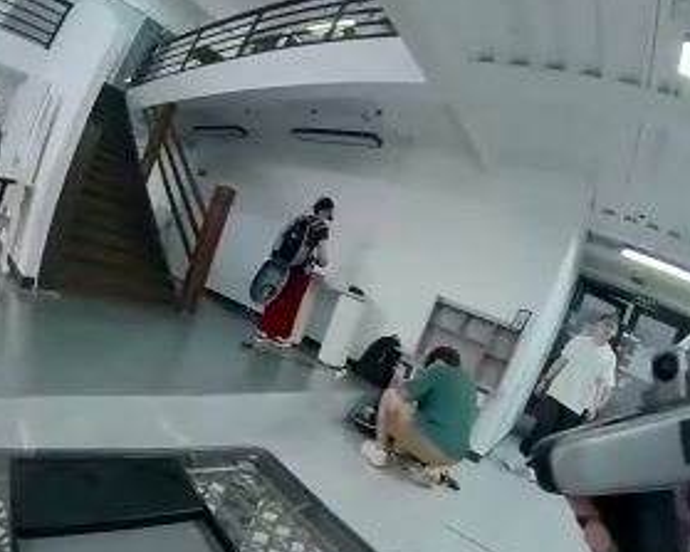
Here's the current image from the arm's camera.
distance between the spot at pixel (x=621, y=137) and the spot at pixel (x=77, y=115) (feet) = 13
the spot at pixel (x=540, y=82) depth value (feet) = 8
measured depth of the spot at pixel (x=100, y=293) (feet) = 9
